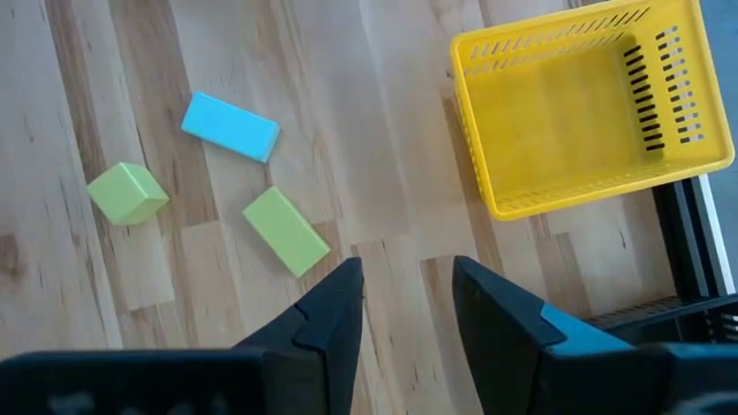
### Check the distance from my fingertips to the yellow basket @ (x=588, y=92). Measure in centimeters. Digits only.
24.9

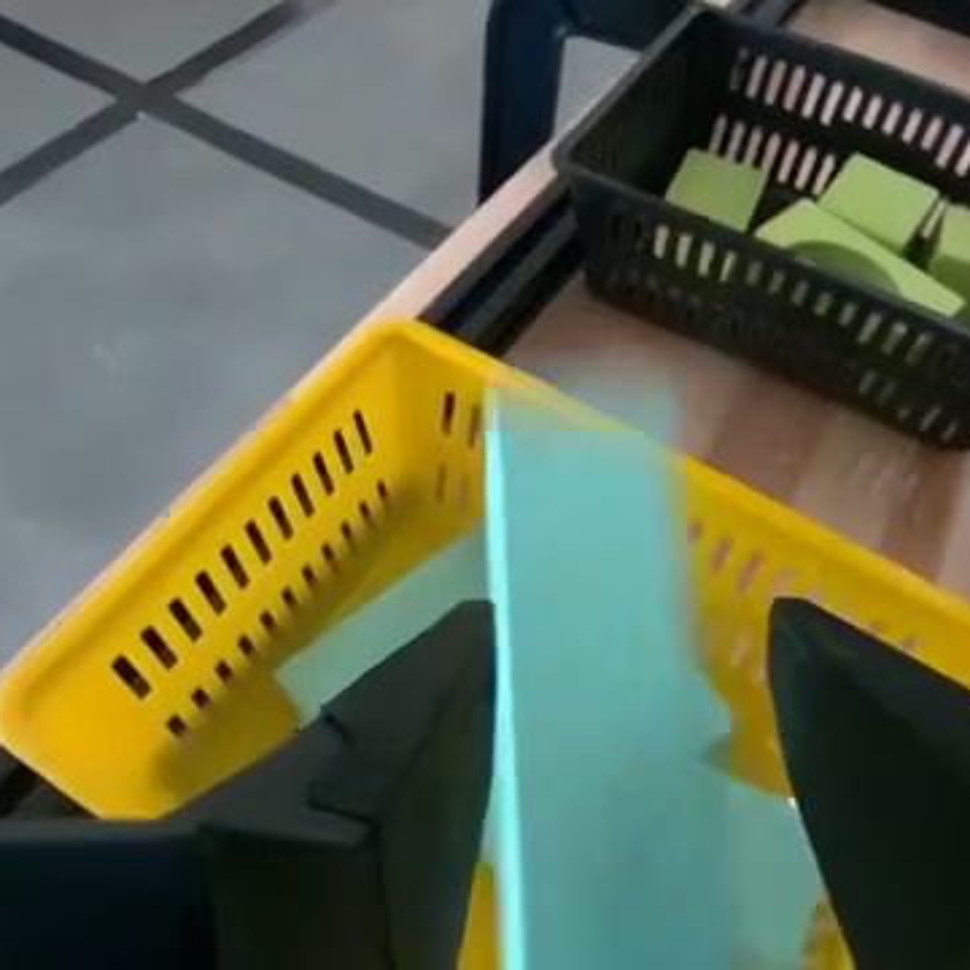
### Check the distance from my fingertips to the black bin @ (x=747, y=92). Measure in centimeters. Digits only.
26.1

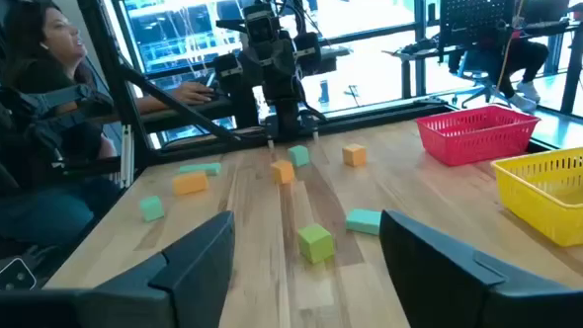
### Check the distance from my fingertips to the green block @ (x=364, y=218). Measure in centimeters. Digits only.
31.0

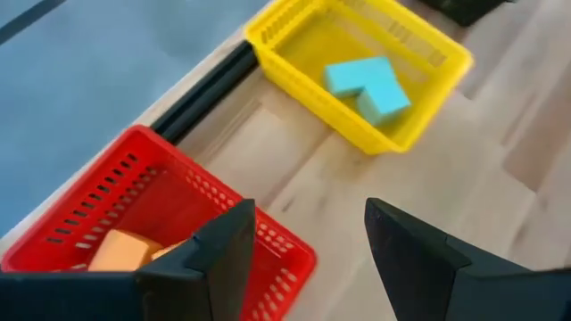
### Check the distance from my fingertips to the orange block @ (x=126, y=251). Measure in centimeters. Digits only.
15.1

